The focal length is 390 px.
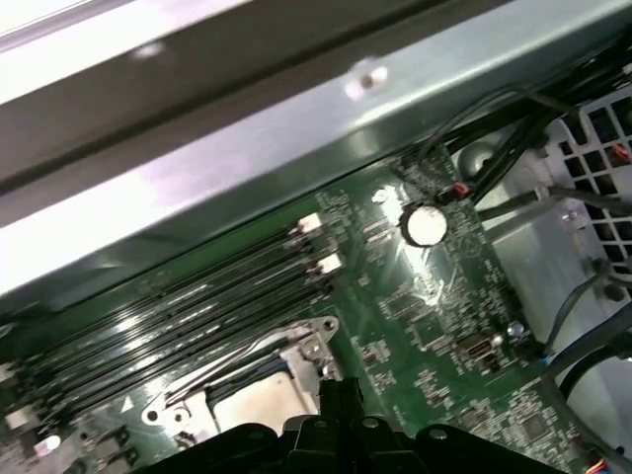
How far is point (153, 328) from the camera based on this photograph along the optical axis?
0.18 metres

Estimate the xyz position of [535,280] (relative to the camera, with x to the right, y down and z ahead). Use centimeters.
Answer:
(12.7, 2.2, 22.4)

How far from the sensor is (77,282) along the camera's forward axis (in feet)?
0.47

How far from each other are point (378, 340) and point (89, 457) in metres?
0.15

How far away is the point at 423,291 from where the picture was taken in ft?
0.66

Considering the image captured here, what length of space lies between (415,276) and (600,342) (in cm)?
8.2

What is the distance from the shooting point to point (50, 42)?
202mm

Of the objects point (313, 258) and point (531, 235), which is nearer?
point (313, 258)

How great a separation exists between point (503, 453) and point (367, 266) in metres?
0.12

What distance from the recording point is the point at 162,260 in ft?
0.60

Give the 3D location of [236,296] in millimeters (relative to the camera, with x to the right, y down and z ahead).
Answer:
(-38, 26, 189)

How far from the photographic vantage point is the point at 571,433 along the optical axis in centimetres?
20.9

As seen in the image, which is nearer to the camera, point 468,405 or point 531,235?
point 468,405

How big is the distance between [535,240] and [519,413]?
96mm

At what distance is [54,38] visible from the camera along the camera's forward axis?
202mm

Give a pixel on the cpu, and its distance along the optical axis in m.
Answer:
(259,405), 0.184 m

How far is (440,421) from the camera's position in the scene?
201 millimetres

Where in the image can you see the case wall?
[297, 129]

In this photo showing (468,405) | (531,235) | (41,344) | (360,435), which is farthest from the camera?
(531,235)
